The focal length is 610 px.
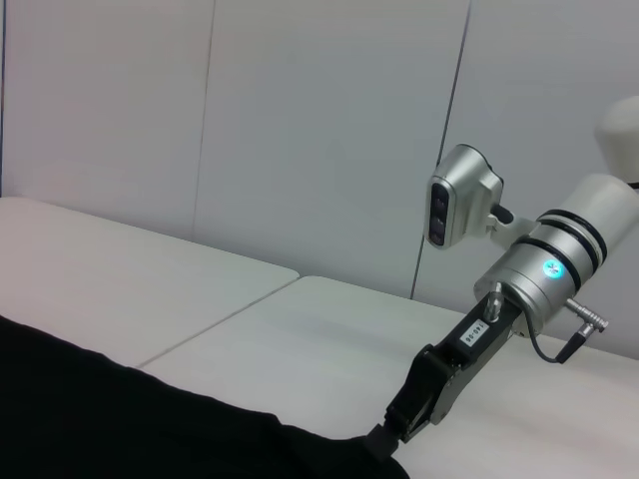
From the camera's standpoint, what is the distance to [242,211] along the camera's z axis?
97.8 centimetres

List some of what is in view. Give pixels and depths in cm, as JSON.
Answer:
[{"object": "grey panelled wall", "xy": [301, 131], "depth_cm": 92.4}]

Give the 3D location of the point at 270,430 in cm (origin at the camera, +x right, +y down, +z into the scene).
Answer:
(-3.3, 14.7, 47.8)

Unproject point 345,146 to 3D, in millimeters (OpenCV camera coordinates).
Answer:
(50, -145, 906)

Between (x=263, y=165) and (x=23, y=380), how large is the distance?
528mm

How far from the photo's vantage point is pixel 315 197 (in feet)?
3.064

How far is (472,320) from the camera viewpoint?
448 millimetres

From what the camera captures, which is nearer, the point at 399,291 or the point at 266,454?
the point at 266,454

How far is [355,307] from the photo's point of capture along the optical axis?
2.666 feet

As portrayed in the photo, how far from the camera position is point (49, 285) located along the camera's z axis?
2.381ft

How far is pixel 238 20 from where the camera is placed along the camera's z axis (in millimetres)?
923

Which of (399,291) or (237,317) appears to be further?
(399,291)

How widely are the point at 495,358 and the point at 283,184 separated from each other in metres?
0.418

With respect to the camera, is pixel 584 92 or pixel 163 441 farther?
pixel 584 92

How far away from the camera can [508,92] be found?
2.691 ft

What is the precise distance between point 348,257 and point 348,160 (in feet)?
0.490

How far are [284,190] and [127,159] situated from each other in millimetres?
282

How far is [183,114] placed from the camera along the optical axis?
97.8cm
